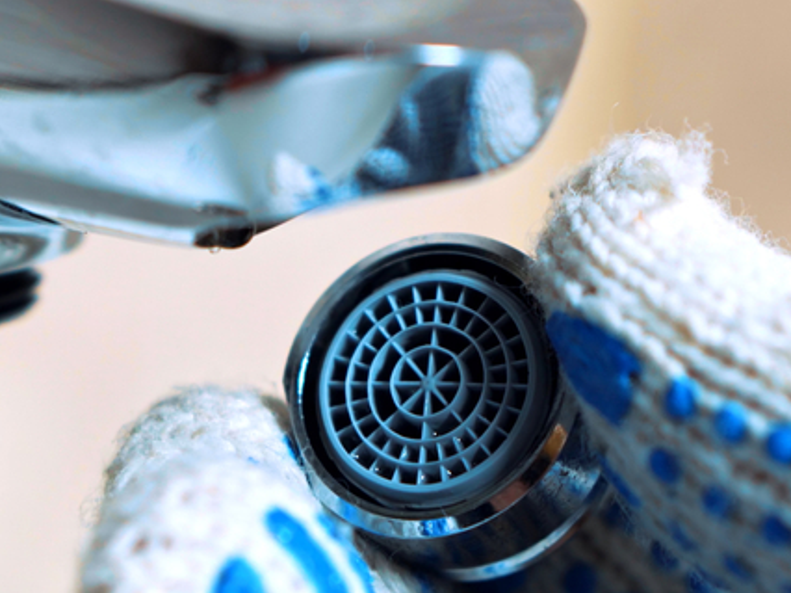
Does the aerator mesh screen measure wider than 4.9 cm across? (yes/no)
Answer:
No.
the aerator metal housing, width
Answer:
~2.3 cm.
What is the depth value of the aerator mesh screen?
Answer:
~13.0 cm.
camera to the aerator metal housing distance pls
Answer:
~13.0 cm.
